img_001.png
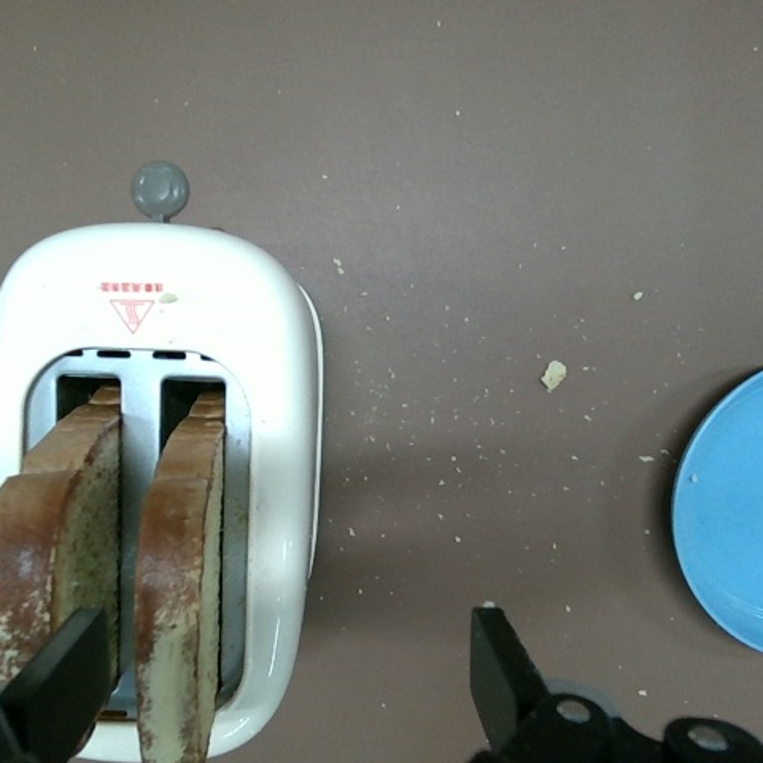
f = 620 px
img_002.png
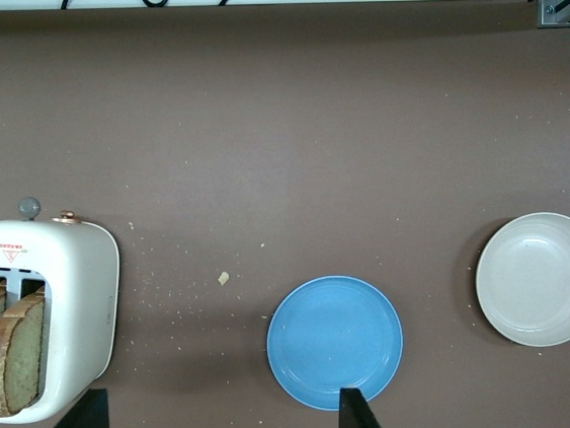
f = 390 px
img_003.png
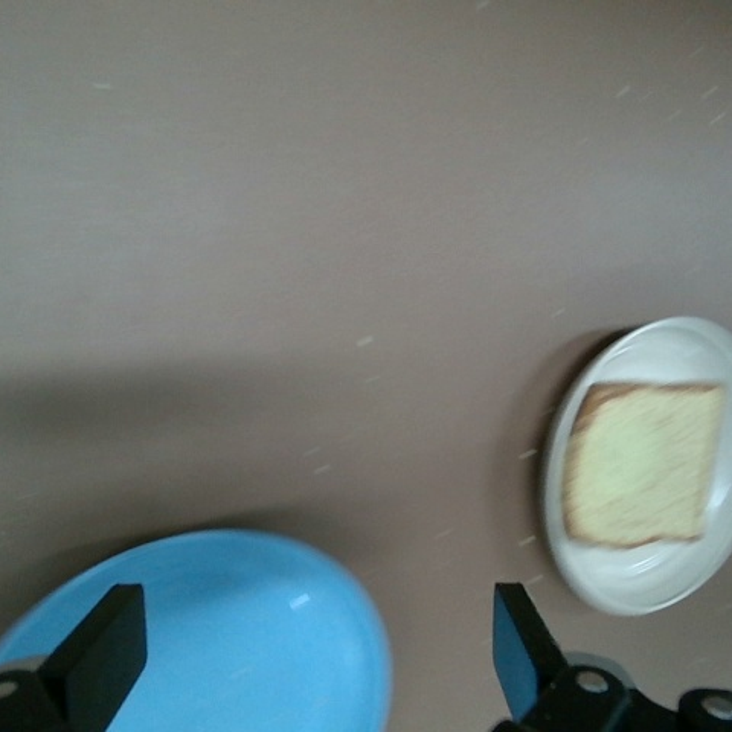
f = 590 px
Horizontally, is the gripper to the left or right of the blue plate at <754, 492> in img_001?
left
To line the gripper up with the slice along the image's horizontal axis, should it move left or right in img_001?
left
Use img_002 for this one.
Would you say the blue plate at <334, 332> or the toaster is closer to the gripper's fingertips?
toaster
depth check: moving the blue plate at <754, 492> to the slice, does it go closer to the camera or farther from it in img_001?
closer
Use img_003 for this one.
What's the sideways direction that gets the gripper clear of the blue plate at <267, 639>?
right
